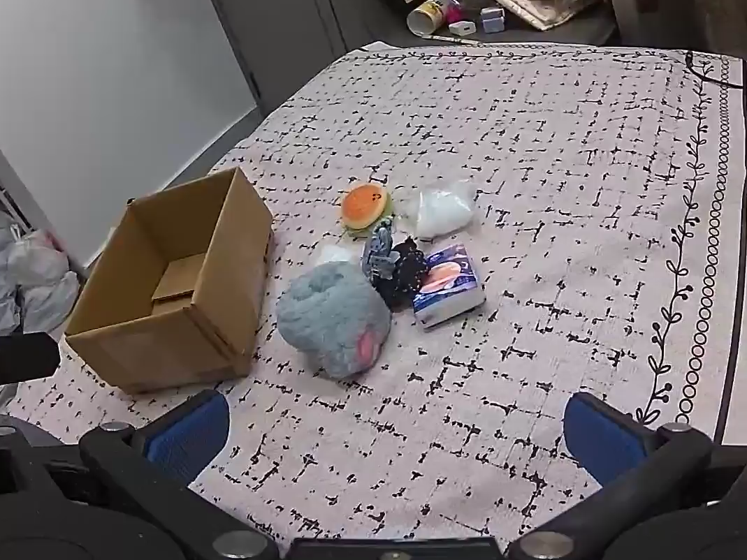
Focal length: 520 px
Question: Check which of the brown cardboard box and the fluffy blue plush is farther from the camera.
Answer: brown cardboard box

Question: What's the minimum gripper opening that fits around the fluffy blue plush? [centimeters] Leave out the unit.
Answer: 7

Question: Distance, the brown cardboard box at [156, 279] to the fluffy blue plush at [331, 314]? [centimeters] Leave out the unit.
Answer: 30

